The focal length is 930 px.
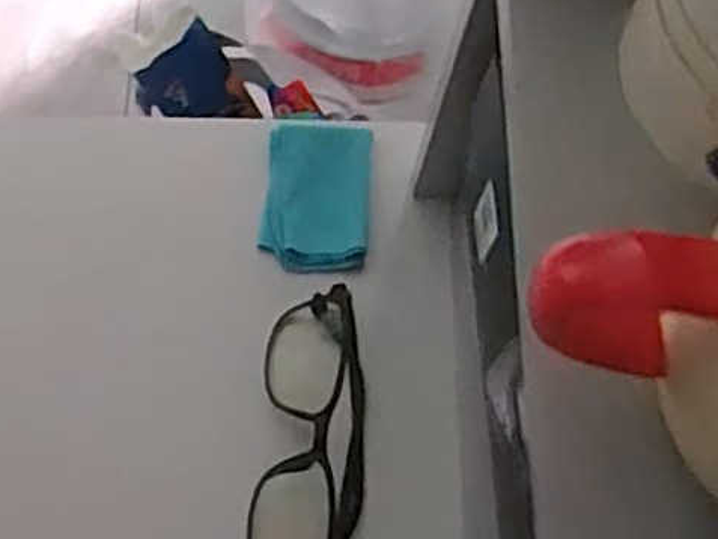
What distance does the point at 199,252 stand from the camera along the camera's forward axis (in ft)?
1.445

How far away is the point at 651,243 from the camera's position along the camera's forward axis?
17.3cm

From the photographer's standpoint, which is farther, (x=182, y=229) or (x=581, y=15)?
(x=182, y=229)

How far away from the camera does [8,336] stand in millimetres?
427

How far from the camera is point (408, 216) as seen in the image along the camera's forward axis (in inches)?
17.13

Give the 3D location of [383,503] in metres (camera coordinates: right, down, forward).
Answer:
(0.010, 0.099, 0.399)

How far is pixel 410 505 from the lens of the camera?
0.397m

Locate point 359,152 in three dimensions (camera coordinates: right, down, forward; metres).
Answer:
(0.000, -0.056, 0.443)

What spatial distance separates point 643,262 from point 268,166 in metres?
0.285

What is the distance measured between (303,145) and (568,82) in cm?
17.4

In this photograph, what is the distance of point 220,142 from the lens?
0.440 m

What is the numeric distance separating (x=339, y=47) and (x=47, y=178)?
0.657 metres

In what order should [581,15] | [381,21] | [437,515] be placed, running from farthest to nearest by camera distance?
1. [381,21]
2. [437,515]
3. [581,15]

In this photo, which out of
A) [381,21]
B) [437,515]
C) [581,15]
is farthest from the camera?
[381,21]

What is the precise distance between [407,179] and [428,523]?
156 mm

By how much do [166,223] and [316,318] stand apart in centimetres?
8.7

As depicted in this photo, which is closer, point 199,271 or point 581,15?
point 581,15

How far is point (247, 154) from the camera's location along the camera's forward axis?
43.8 centimetres

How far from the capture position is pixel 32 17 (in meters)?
1.417

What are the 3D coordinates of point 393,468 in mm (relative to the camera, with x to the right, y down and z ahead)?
(14, 85, 404)

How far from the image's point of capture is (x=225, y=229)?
440 millimetres

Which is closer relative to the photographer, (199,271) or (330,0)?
(199,271)

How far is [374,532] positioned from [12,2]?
127.8 cm
